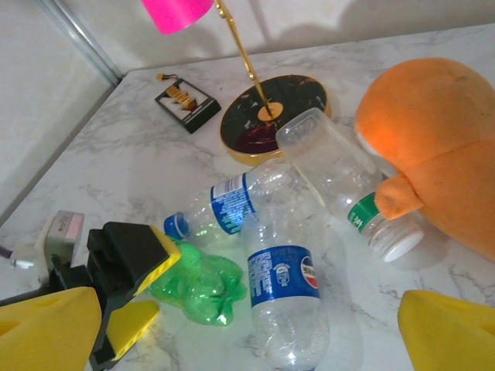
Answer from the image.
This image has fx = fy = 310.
If the bottle at pixel (x=339, y=171) and the orange toy were packed in a box in reverse order from how the photo shows them, which side would the orange toy be on, left or right? Left
If the arm picks up objects in order from the right of the image to the left, which does it grab first, the orange toy or the bottle at pixel (x=339, y=171)? The orange toy
If this image loads line by line from the top down, which of the blue cap at pixel (x=175, y=227) or the orange toy appears on screen first? The orange toy
